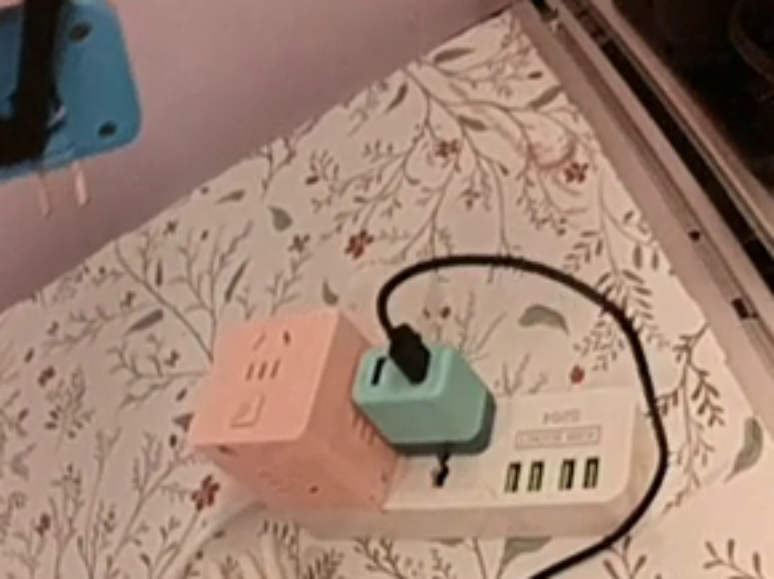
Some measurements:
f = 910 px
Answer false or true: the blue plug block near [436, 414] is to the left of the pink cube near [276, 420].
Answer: false
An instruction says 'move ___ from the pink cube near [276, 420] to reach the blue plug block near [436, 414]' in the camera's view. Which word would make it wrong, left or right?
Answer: left
